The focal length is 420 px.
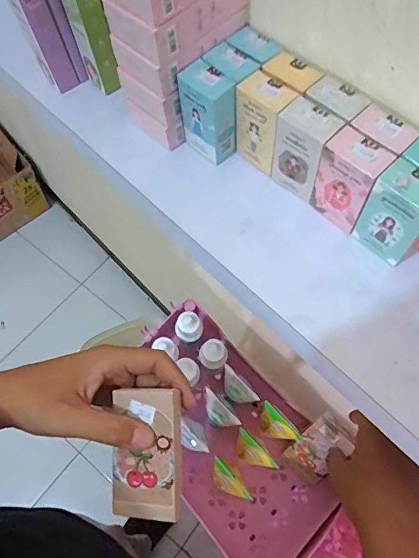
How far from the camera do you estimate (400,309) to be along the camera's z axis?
1.153 ft

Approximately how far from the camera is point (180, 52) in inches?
14.05

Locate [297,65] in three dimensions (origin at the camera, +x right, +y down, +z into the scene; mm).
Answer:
(76, -185, 365)

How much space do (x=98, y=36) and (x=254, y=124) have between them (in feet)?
0.61

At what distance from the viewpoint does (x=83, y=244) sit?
1512 mm

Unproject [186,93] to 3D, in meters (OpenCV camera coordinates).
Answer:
(-0.021, -0.166, 0.378)

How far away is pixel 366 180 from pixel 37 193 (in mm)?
1385

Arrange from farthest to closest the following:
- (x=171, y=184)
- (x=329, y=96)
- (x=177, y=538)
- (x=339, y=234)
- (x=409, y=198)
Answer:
(x=177, y=538) > (x=171, y=184) > (x=339, y=234) > (x=329, y=96) > (x=409, y=198)

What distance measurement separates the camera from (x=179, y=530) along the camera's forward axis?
116.1 centimetres

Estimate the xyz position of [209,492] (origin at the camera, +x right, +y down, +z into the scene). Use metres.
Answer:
(0.000, 0.260, 0.514)

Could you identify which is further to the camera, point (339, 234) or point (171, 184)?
point (171, 184)

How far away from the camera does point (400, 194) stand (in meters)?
0.30

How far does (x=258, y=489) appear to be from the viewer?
52.4 centimetres

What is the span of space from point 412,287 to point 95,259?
127.9 cm

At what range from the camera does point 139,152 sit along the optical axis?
451 mm

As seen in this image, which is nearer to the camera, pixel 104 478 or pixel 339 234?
pixel 339 234

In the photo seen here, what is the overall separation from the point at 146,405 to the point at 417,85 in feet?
1.03

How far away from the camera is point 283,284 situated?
366 millimetres

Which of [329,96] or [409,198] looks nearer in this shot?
[409,198]

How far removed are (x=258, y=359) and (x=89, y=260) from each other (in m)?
0.81

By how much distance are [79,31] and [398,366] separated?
1.391ft

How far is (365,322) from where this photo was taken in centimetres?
35.1

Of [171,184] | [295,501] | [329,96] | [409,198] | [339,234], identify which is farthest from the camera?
[295,501]
